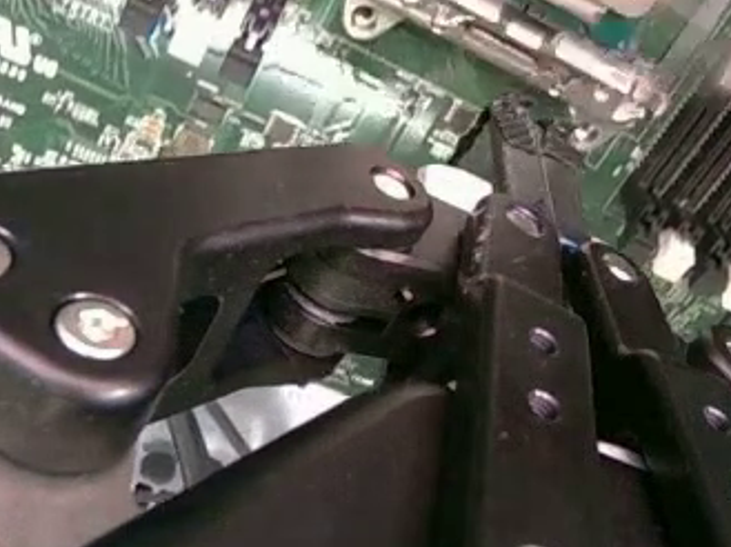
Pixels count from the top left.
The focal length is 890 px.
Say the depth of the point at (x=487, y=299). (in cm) Roughly 9.6 cm from the viewpoint.
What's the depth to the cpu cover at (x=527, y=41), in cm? The depth is 18.0 cm.
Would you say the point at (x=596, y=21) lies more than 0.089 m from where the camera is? Yes.
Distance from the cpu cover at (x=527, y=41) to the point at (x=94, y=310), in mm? 131 mm
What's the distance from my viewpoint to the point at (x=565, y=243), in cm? 13.0 cm from the camera.
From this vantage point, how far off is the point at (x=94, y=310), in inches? Approximately 2.9 in.
